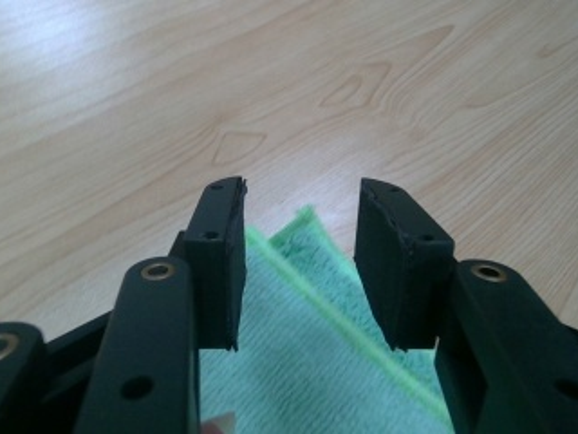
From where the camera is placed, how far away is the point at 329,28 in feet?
0.787

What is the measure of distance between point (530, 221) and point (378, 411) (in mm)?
127

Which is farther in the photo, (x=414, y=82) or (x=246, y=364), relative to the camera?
(x=414, y=82)

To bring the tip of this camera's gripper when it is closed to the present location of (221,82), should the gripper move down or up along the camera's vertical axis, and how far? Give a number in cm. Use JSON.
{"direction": "up", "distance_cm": 6.5}

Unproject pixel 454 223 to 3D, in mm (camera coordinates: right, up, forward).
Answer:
(79, -3, 190)

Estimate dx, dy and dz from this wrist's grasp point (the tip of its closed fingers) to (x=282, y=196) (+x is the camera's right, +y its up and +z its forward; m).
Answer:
(-0.004, 0.005, 0.069)

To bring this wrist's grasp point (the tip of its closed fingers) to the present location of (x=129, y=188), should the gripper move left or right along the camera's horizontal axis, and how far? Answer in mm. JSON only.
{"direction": "left", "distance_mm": 69}

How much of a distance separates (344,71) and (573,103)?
0.505ft

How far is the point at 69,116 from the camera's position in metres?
0.173

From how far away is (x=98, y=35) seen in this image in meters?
0.199

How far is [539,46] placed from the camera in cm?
27.8

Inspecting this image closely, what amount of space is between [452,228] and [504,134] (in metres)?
0.080

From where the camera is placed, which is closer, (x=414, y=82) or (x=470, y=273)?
(x=470, y=273)

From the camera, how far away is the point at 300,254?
0.158 metres

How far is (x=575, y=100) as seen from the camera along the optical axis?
25.7cm

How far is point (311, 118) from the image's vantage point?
0.663 feet

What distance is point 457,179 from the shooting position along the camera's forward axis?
0.204m

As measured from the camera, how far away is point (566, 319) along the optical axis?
0.178 m

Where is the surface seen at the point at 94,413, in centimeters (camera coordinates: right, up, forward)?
(-2.3, -2.4, 4.6)

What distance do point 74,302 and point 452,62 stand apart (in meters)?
0.247

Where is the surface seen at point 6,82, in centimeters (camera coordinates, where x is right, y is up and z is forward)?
(-13.0, 6.2, 17.5)

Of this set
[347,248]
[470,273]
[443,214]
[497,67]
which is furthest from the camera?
[497,67]

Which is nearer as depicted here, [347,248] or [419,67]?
[347,248]

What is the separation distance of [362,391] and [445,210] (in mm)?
97

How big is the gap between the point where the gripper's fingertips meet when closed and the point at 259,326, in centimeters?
5.8

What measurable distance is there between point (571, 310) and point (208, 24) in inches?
9.19

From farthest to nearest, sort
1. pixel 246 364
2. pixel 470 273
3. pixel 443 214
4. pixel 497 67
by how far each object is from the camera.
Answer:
pixel 497 67 > pixel 443 214 > pixel 246 364 > pixel 470 273
